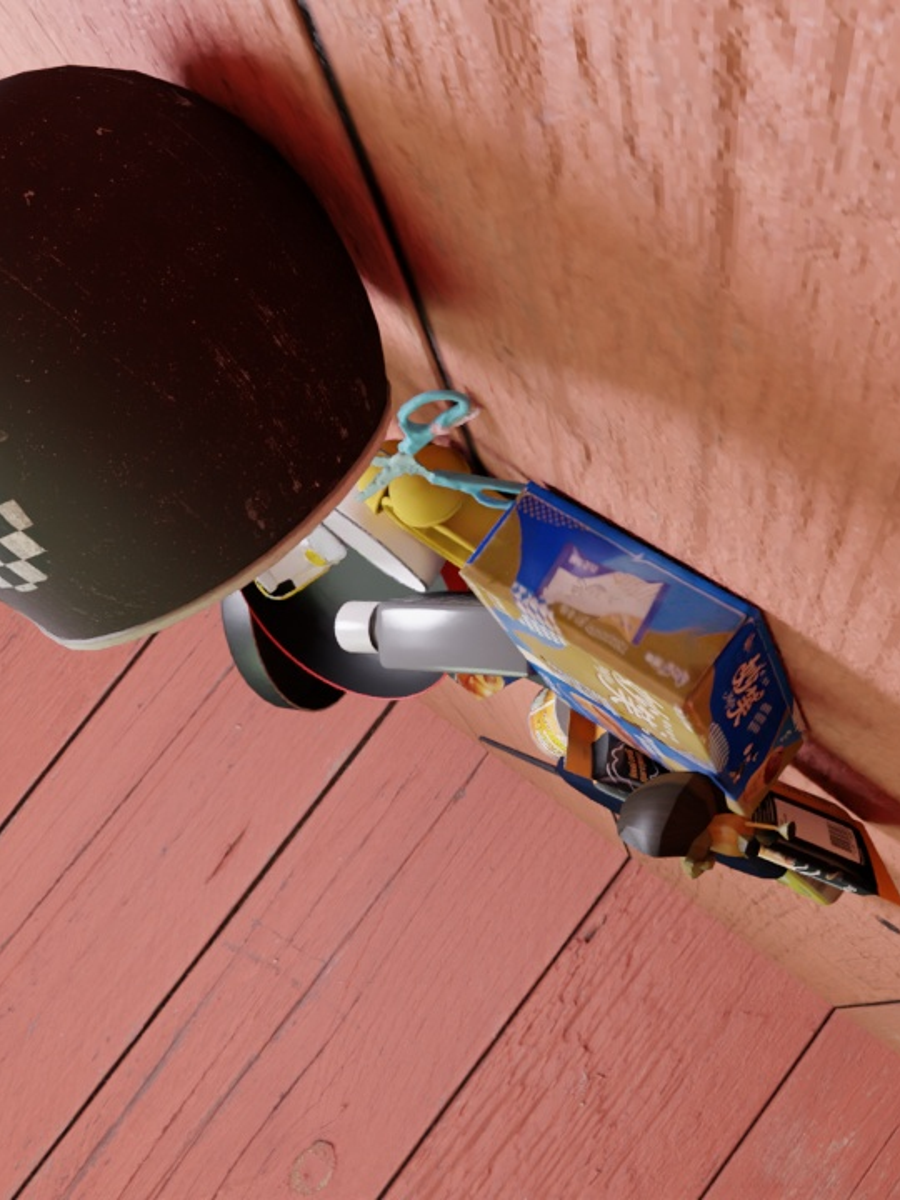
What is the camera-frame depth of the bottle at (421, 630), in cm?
103.8
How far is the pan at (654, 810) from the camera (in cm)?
128.8
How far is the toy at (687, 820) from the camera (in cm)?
83.6
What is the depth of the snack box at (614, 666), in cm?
87.8
